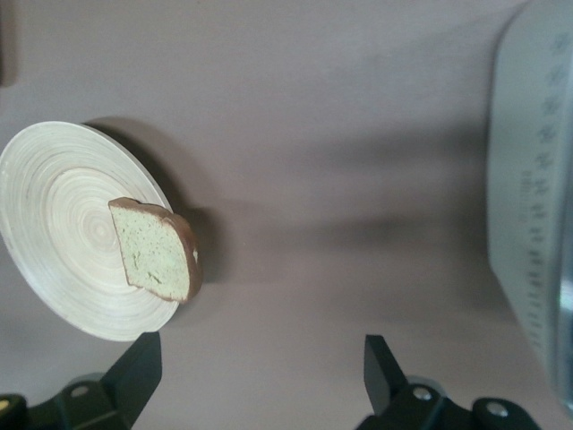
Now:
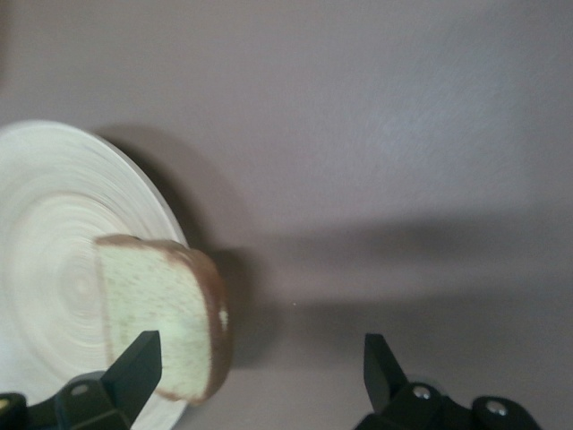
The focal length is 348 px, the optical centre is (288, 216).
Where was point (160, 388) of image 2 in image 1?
[161, 295]
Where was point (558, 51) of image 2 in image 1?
[397, 93]
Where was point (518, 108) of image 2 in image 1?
[375, 127]
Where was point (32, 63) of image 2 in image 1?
[39, 62]
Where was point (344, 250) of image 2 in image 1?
[273, 211]
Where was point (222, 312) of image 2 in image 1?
[194, 252]
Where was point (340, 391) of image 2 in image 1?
[274, 295]
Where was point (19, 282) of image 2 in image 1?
[55, 227]
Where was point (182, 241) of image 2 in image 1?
[167, 207]
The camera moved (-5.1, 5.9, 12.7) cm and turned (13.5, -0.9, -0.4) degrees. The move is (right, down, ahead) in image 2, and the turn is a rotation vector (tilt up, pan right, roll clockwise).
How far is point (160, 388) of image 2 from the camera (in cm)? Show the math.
Same point in image 1: (161, 295)
Lens distortion: small
Without the rotation = (161, 295) rotated by (-13.5, 0.9, 0.4) degrees = (156, 386)
Shift in x = 156 - 160 = -4 px, too small to triangulate
Estimated depth ~ 24.7 cm
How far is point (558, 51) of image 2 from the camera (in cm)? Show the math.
Same point in image 1: (397, 93)
Lens distortion: small
Without the rotation = (397, 93) rotated by (-13.5, 0.9, 0.4) degrees = (398, 180)
Shift in x = 398 - 558 = -160 px
Pixels from centre = 398 - 288 = 110 px
Depth = (focal length * move right - pixels from centre * move ahead) / shift = (348 * (-5.1) - 110 * 12.7) / (-160) = (-1774.8 - 1397) / (-160) = -3171.8 / (-160) = 19.8 cm
